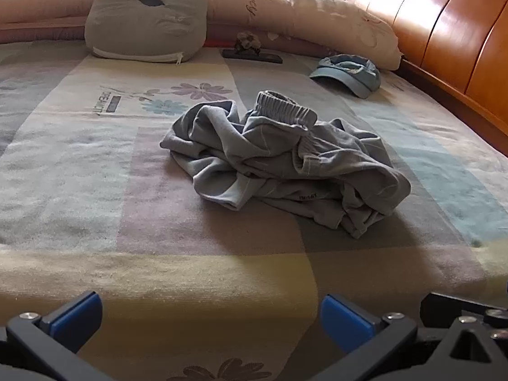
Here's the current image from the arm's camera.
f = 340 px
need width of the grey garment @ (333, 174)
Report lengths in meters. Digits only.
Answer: 0.104
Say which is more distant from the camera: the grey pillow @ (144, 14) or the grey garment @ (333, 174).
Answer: grey pillow
